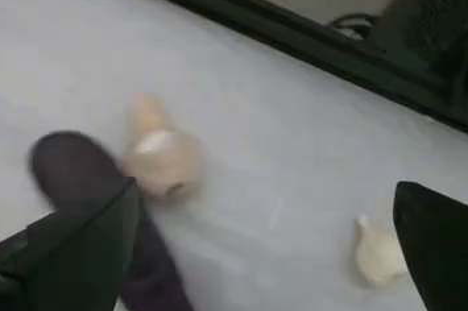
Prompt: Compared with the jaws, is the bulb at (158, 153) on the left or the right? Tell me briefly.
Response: Left, as far as I can tell.

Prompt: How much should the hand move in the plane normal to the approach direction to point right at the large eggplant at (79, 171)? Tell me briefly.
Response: It's 87 millimetres to the left and 45 millimetres down.

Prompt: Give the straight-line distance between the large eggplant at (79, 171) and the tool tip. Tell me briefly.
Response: roughly 138 millimetres

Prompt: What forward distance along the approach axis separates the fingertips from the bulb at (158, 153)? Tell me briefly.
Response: Looks like 106 millimetres.

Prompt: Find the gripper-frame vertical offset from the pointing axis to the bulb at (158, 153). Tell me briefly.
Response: The gripper should go 38 millimetres down.

